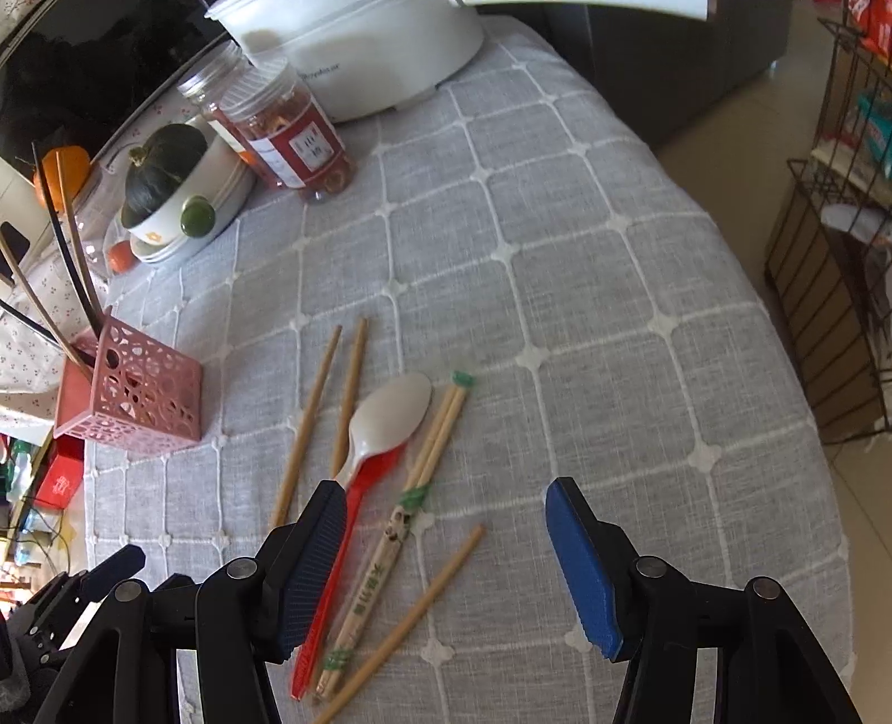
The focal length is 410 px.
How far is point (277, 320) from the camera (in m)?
0.276
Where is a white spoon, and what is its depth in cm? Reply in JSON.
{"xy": [388, 416], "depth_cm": 21.0}
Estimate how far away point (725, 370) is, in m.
0.171
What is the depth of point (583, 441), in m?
0.186
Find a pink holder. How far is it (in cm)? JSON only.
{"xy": [140, 403], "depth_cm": 21.7}
